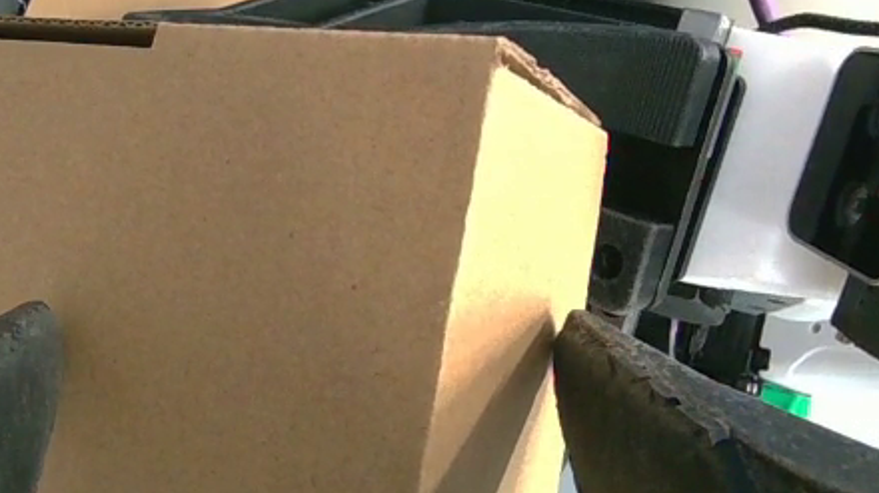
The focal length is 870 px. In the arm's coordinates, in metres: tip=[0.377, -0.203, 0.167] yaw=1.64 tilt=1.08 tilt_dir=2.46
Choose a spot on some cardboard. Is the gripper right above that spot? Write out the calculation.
Cardboard: at (286, 206)
Where the gripper would land: (302, 308)
Gap right in the picture ≈ -0.019 m
Gap up in the picture ≈ 0.022 m
Picture right, in the arm's axes = (cos(yaw), sin(yaw)) = (cos(1.64), sin(1.64)) = (-0.069, 0.998)
Picture up, in the arm's axes = (-sin(yaw), cos(yaw)) = (-0.998, -0.069)
Move = gap right * picture right + gap up * picture up = -0.019 * (-0.069, 0.998) + 0.022 * (-0.998, -0.069) = (-0.021, -0.020) m
New position = tip + move = (0.377, -0.203) + (-0.021, -0.020) = (0.356, -0.223) m
Length of the move = sqrt((-0.021)^2 + (-0.020)^2) = 0.029 m
Lined up (within 0.02 m)? 0.029 >= 0.02, so no
